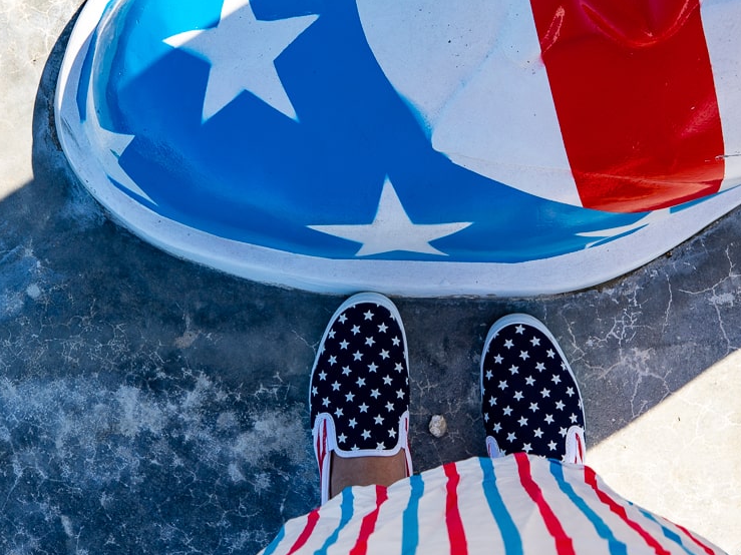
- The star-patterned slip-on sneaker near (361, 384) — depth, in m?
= 0.927
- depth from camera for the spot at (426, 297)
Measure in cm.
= 97.8
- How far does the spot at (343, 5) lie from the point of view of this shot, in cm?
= 72.5
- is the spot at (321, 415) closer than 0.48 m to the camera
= No
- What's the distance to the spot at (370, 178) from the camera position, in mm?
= 763
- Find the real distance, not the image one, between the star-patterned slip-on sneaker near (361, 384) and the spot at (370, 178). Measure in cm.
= 25.8
